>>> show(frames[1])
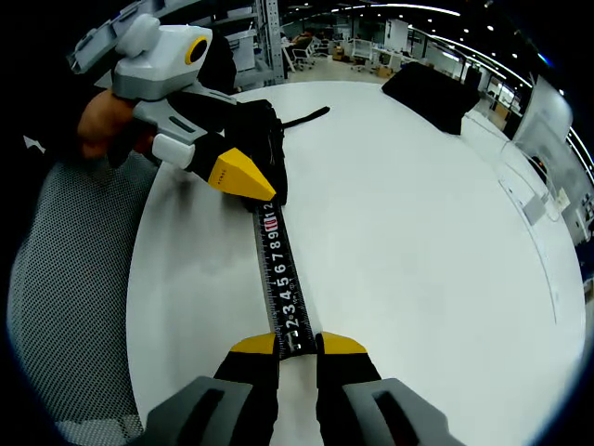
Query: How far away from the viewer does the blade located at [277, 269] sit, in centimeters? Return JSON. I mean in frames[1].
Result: {"estimate_cm": 12.2}
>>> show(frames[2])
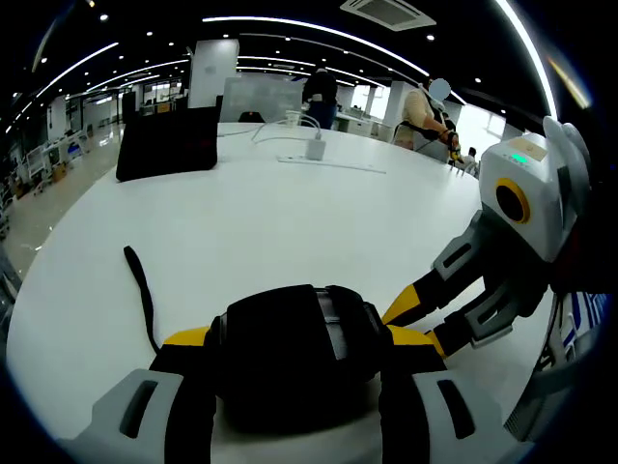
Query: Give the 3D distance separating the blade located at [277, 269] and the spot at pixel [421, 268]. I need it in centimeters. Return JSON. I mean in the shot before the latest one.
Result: {"estimate_cm": 11.9}
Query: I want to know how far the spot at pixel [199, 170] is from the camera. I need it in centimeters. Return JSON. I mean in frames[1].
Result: {"estimate_cm": 12.2}
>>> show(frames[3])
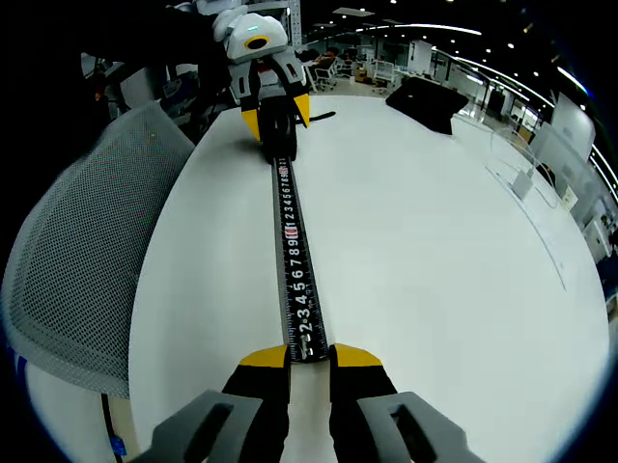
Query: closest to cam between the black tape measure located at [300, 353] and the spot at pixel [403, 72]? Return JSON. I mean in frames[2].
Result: {"estimate": "black tape measure located at [300, 353]"}
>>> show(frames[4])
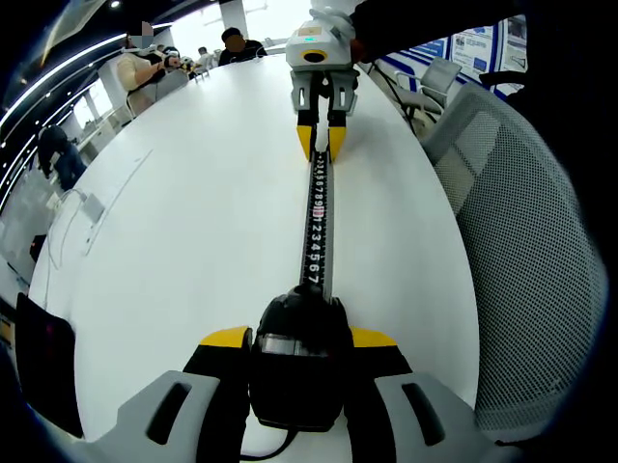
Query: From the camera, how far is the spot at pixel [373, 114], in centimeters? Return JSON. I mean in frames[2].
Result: {"estimate_cm": 524.1}
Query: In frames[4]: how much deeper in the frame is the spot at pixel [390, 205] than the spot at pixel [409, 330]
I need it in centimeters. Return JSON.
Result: {"estimate_cm": 7.4}
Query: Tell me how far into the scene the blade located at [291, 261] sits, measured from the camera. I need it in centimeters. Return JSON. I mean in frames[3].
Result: {"estimate_cm": 15.8}
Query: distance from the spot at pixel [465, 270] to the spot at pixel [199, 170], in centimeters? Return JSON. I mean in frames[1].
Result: {"estimate_cm": 24.3}
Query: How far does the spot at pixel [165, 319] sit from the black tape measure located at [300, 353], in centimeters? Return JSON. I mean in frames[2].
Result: {"estimate_cm": 13.3}
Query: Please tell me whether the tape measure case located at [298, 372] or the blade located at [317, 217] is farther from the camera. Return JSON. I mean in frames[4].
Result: {"estimate": "blade"}
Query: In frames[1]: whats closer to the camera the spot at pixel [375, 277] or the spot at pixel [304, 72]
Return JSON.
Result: {"estimate": "spot at pixel [375, 277]"}
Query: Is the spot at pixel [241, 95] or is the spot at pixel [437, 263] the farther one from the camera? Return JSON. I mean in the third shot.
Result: {"estimate": "spot at pixel [241, 95]"}
